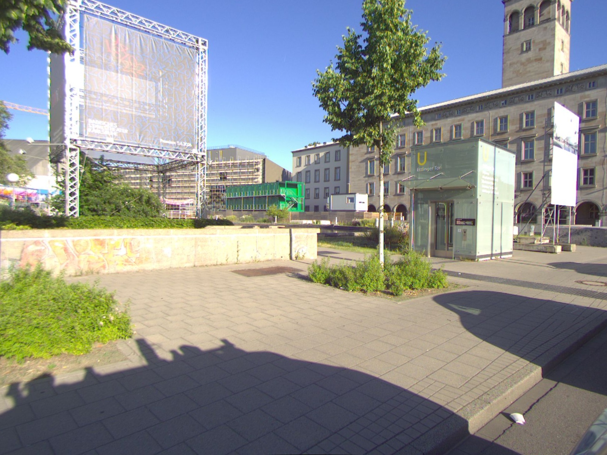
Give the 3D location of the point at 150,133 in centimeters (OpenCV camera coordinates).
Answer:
(-608, -361, 1512)

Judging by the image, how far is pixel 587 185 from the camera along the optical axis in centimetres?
4682

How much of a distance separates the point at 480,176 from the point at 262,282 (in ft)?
30.5

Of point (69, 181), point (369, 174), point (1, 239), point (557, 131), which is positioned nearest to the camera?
point (1, 239)

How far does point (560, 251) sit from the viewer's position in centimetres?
1722

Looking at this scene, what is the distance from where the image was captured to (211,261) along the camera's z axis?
32.3ft

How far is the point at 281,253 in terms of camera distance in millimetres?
11284

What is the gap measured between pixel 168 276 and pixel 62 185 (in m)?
10.4

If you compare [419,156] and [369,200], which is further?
[369,200]

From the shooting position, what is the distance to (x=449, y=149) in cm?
1389

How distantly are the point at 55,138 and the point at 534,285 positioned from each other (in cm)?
1792

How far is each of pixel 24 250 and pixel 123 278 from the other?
185 cm

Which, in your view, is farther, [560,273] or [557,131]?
[557,131]

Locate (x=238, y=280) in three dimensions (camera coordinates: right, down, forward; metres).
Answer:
(-1.30, 1.04, 7.65)

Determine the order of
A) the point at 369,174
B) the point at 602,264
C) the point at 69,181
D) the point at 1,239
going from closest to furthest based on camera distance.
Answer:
the point at 1,239 < the point at 602,264 < the point at 69,181 < the point at 369,174

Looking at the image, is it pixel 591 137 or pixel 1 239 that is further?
pixel 591 137

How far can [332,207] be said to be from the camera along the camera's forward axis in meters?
66.5

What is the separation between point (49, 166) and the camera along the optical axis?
17.1 meters

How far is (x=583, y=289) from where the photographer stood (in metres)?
7.65

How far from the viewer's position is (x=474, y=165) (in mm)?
13177

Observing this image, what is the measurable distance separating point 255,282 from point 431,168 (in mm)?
9687

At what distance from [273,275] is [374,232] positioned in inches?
458

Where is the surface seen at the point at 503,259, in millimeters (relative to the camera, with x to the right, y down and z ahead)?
(7192, 1106, 13364)
